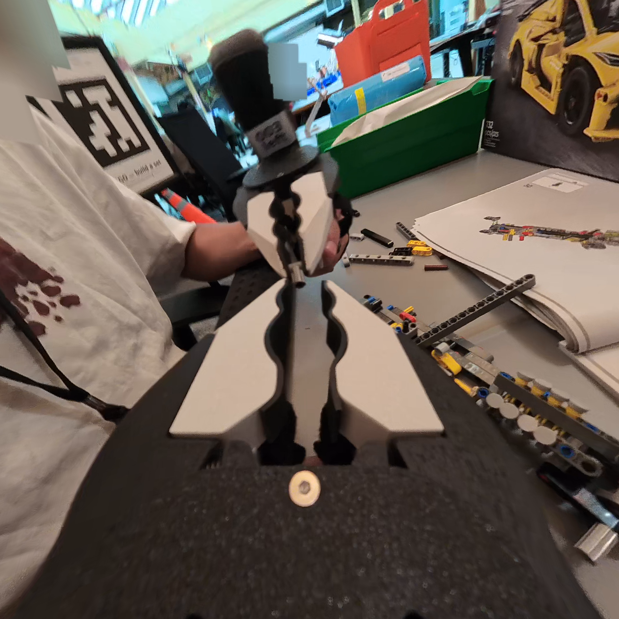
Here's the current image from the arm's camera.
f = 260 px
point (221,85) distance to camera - 0.187 metres
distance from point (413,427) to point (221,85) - 0.244 metres
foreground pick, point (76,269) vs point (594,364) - Point (594,364)
